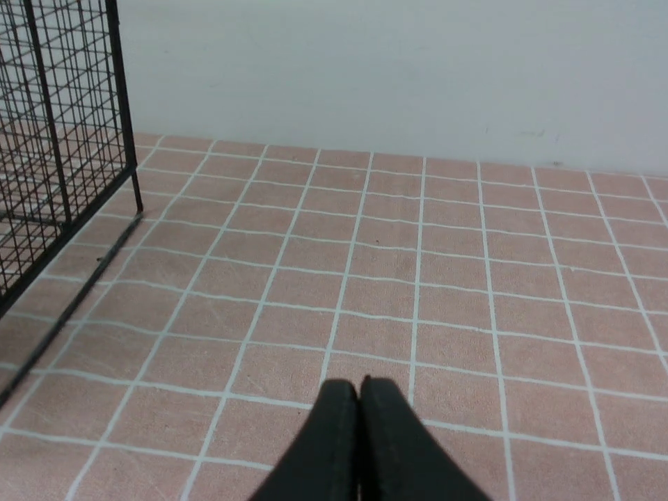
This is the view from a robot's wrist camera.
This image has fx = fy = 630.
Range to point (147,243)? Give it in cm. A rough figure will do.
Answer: 47 centimetres.
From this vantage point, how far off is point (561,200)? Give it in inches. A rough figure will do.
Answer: 21 inches.
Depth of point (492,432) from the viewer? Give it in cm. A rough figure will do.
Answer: 33 centimetres.
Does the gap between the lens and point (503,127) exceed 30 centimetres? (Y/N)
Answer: Y.
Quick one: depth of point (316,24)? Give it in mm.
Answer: 540 millimetres.
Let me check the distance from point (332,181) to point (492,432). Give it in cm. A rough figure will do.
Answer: 28 centimetres.
